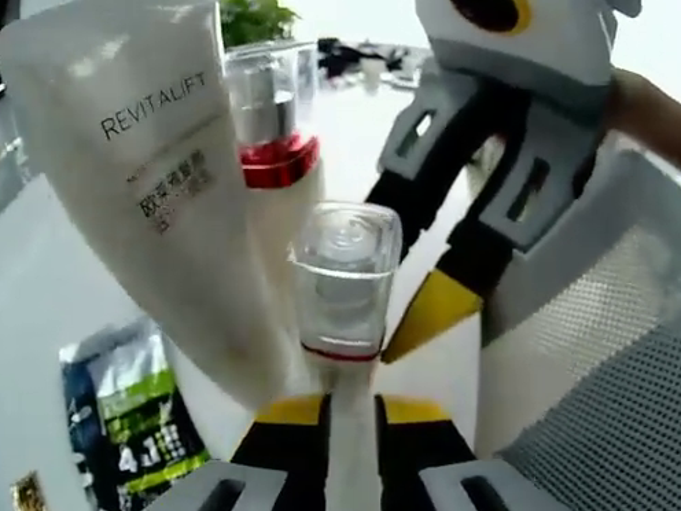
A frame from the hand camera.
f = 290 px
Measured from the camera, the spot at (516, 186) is 8.7 cm away.
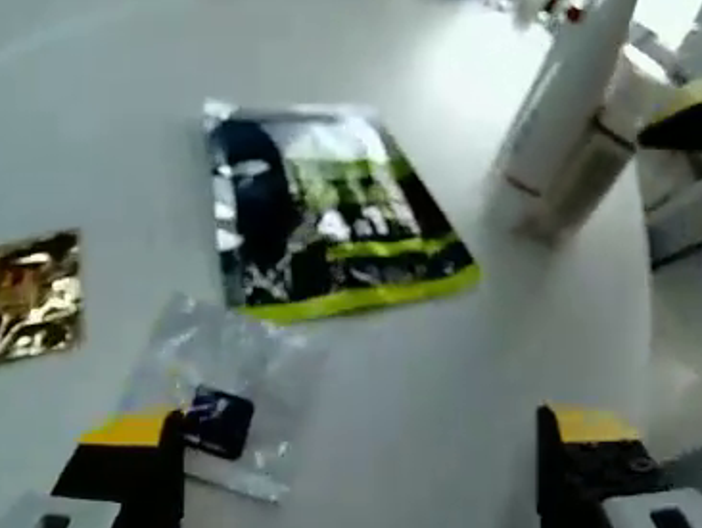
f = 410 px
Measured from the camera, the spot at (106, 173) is 18.5 cm away.
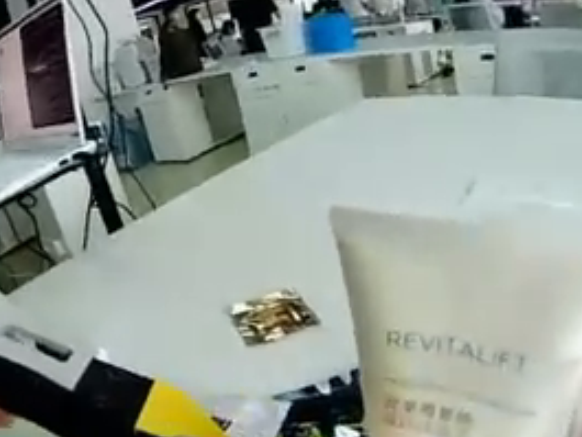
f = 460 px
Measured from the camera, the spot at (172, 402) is 13.1 cm away.
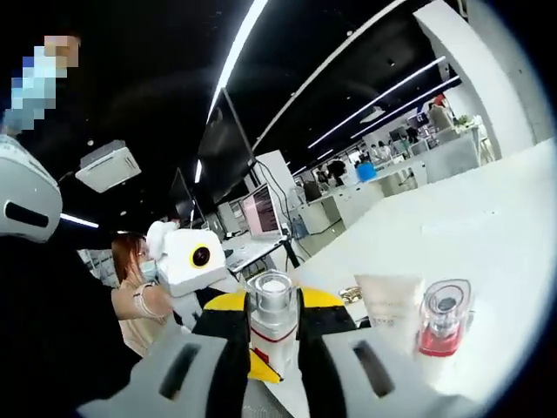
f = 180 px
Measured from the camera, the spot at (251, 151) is 57.7 cm away.
